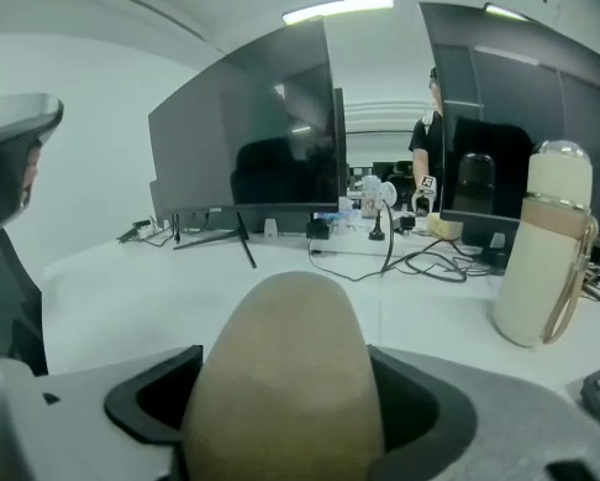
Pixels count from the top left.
Checking the spot at x=150, y=330 against the case seen at x=283, y=343, the farther from the camera turns out to be the spot at x=150, y=330.
The distance between the lens and the spot at x=124, y=156 is 121.9cm.
Seen from the camera, the spot at x=359, y=229 lies at a depth of 63.3cm.
By my estimate, the spot at x=369, y=160 is 336.2cm from the camera.
The spot at x=289, y=193 appears at a camera distance of 37.3cm.
The distance between the lens and the spot at x=215, y=199 is 46.1cm.
From the viewpoint of this photo, the spot at x=280, y=250 is 46.8cm away.
Between the spot at x=359, y=229 and the case seen at x=283, y=343, the distance is 60.2cm.
